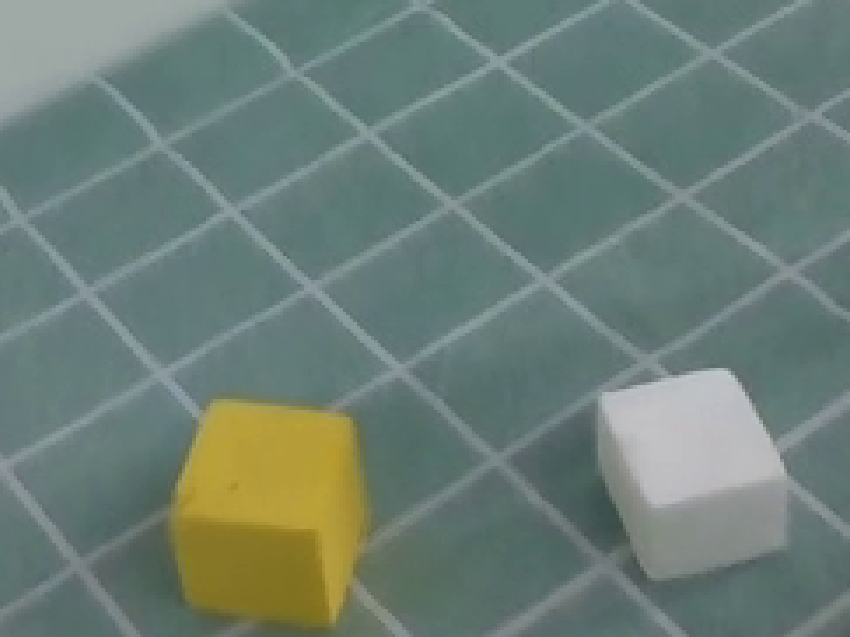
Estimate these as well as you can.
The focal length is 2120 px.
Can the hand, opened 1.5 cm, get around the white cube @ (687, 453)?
No
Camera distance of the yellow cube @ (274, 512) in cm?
48.0 cm
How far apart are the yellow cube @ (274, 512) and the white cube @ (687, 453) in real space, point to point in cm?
9.4 cm
